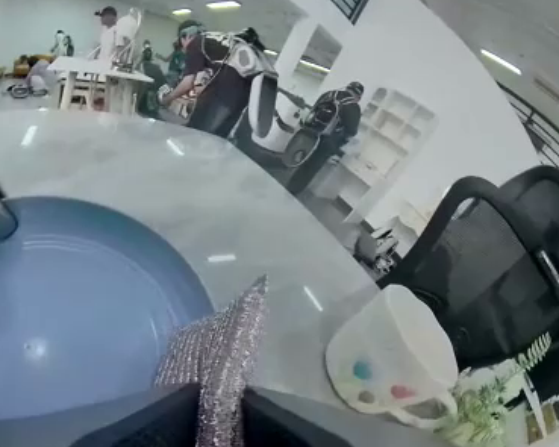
Using depth, how far is the scrubber @ (212, 438) from pixel (218, 229)?
[a] 24.9 cm
[b] 13.1 cm
[c] 47.4 cm
=> a
Please verify whether the lens is less than 500 cm from pixel (309, 138).
[a] No
[b] Yes
=> b
How much distance lies between the plate @ (18, 302) and pixel (309, 138), point to point?
[a] 184.7 cm
[b] 271.7 cm
=> b
How distant is pixel (285, 276) from pixel (370, 238)?
[a] 79.2 cm
[b] 112.0 cm
=> a
Estimate the distance between the camera and the plate @ (18, 302).
[a] 4.4 cm
[b] 32.9 cm
[c] 8.6 cm
[d] 16.8 cm
=> c
